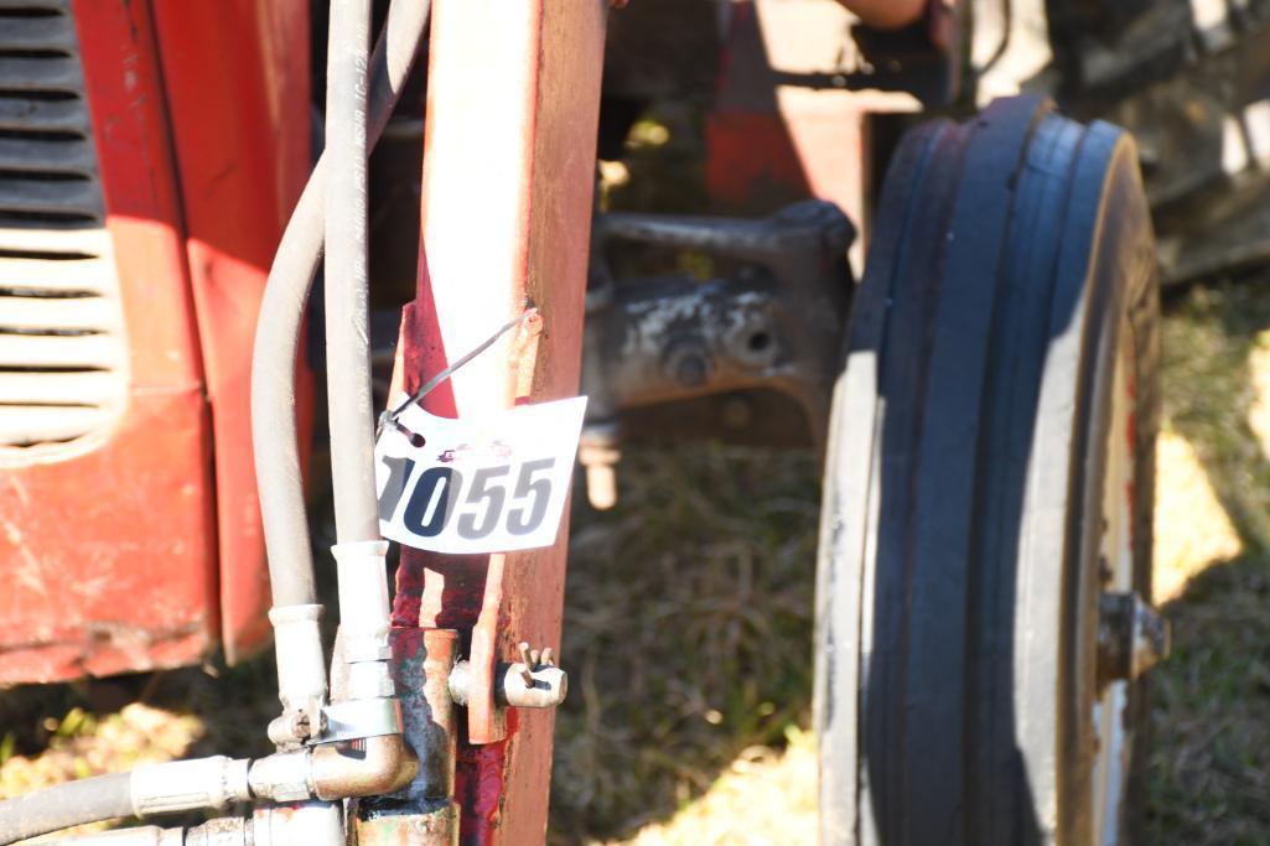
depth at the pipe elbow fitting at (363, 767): 1.2 meters
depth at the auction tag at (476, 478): 1.3 meters
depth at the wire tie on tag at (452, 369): 1.3 meters
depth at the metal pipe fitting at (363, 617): 1.2 meters
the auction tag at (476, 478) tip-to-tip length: 0.1 meters
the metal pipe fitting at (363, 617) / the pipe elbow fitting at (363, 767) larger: The metal pipe fitting
